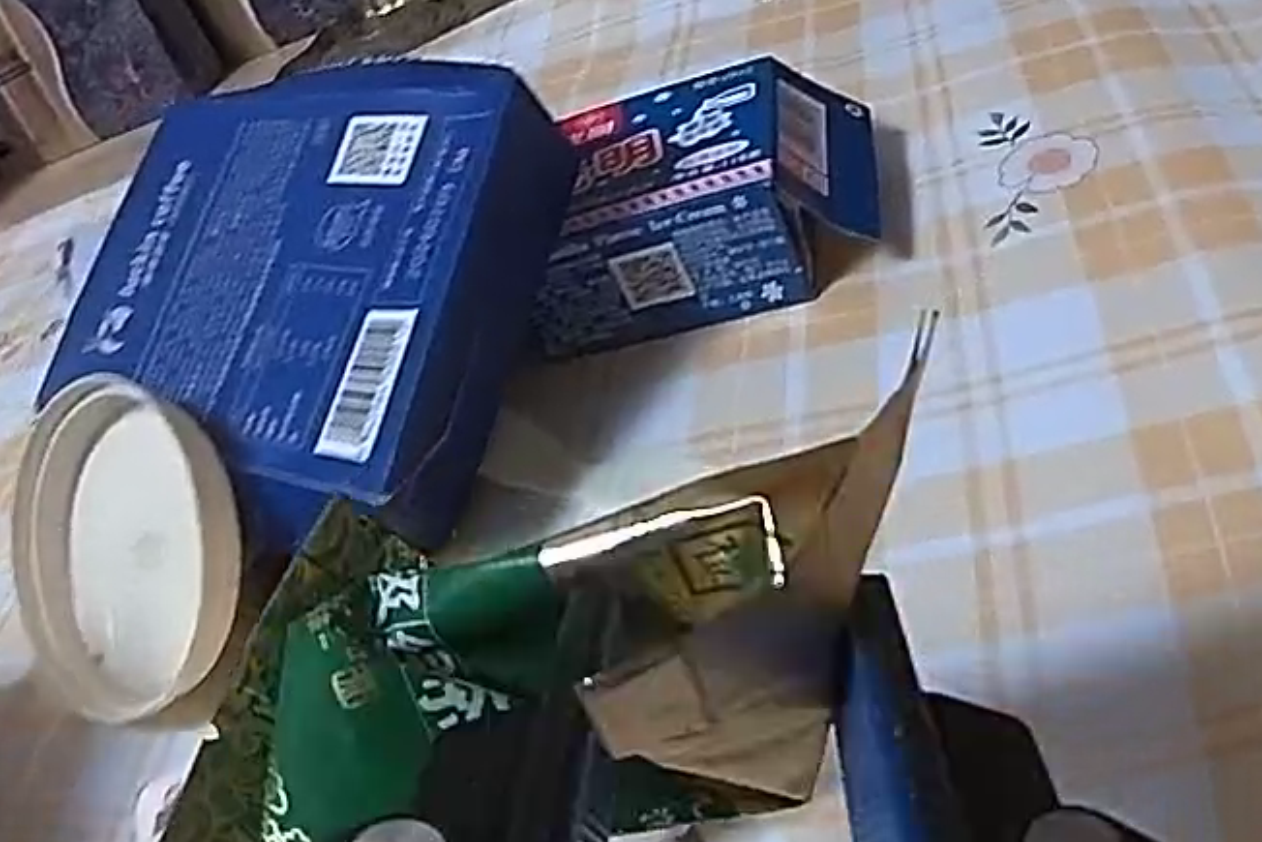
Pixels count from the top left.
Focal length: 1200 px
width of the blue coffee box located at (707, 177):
96 millimetres.
